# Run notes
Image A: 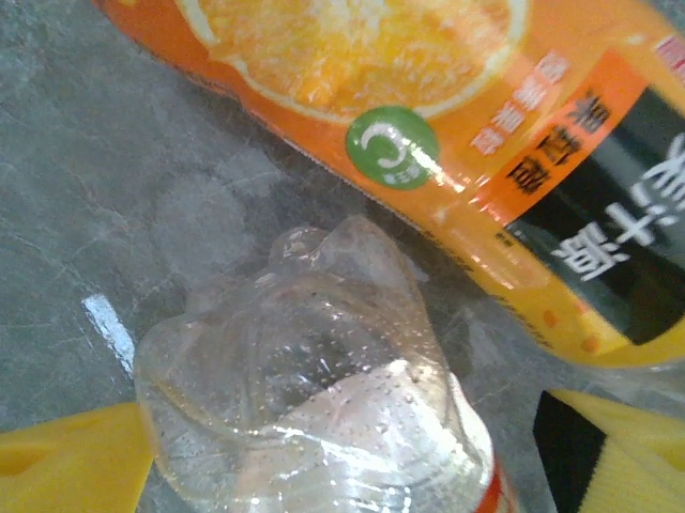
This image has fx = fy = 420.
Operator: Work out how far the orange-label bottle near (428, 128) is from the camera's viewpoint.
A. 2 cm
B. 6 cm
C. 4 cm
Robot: B
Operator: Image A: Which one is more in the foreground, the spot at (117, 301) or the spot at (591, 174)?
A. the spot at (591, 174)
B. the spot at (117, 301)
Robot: A
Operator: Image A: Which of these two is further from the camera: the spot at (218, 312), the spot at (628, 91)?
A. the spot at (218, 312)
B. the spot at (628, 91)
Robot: A
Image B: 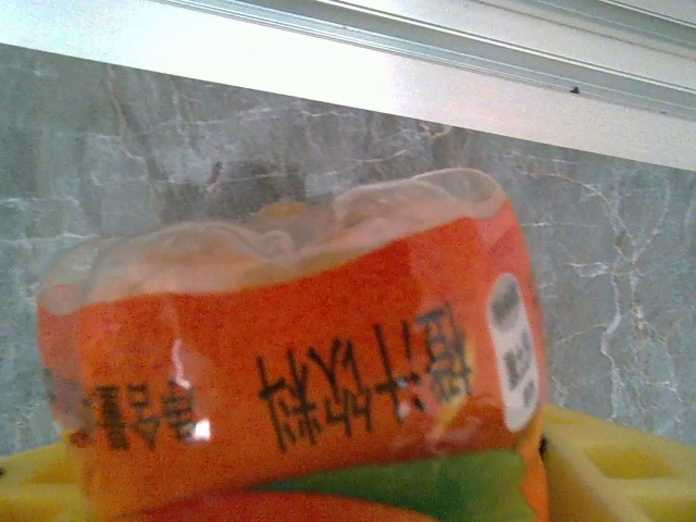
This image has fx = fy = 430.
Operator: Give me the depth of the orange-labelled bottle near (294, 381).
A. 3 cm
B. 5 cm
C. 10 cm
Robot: B
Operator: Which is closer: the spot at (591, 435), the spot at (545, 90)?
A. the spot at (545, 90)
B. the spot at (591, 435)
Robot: B
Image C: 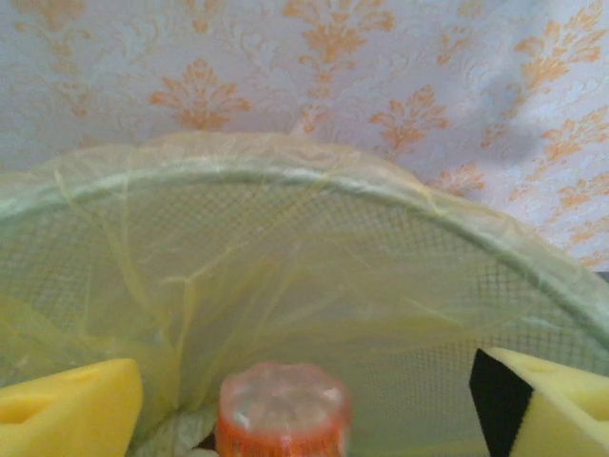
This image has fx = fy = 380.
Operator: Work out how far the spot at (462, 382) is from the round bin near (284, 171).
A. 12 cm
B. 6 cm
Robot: A
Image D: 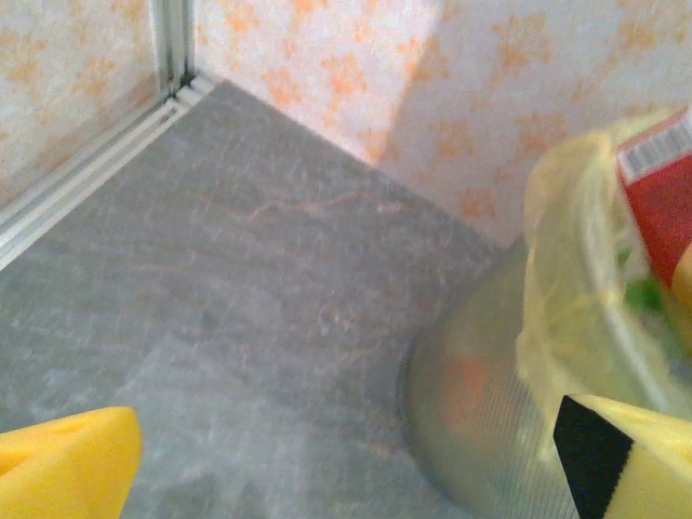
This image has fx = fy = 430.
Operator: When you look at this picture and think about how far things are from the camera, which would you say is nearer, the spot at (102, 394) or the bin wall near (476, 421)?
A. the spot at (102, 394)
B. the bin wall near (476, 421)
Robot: B
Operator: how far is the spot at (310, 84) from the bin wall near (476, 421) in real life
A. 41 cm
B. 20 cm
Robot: A
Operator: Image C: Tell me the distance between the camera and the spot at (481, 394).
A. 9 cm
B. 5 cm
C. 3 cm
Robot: A
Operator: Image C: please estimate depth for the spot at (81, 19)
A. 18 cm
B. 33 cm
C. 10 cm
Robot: A
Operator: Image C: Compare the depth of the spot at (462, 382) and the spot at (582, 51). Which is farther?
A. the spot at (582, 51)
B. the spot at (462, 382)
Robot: A
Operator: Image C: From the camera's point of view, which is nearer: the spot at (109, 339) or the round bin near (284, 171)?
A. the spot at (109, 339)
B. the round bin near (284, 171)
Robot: B
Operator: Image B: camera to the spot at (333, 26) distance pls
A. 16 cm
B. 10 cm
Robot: B
